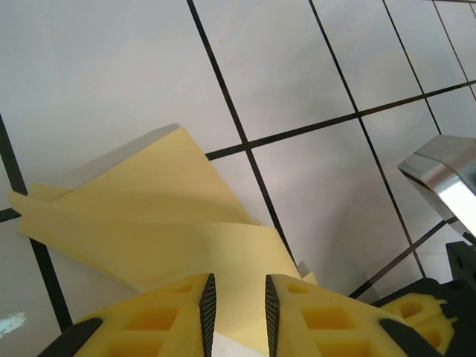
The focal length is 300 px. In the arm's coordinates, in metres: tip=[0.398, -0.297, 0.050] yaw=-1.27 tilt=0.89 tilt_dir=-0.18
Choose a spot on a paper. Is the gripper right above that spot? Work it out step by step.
Paper: at (164, 216)
Going straight down, the gripper lands at: (196, 283)
Offset right in the picture ≈ -0.015 m
Offset up in the picture ≈ 0.028 m
Picture right, in the arm's axes = (cos(yaw), sin(yaw)) = (cos(-1.27), sin(-1.27)) = (0.296, -0.955)
Picture up, in the arm's axes = (-sin(yaw), cos(yaw)) = (0.955, 0.296)
Move = offset right × picture right + offset up × picture up = -0.015 × (0.296, -0.955) + 0.028 × (0.955, 0.296) = (0.022, 0.023) m
Target = tip + move = (0.398, -0.297) + (0.022, 0.023) = (0.420, -0.274) m
Distance to move = √(0.022² + 0.023²) = 0.032 m
Lined up (within 0.02 m)? 0.032 ≥ 0.02, so no
